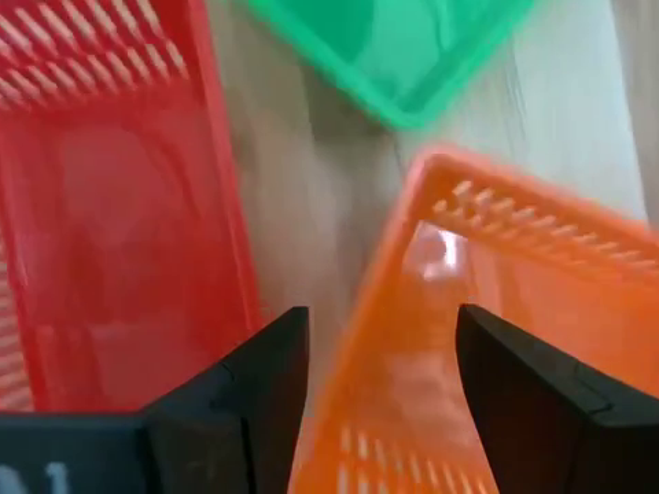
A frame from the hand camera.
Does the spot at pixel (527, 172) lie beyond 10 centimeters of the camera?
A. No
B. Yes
B
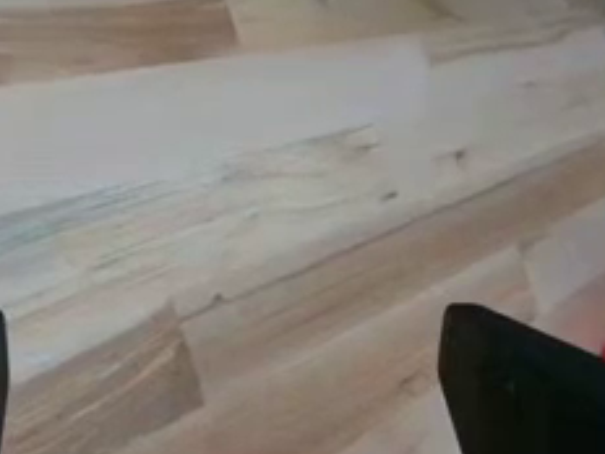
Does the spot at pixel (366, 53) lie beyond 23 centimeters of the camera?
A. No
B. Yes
B
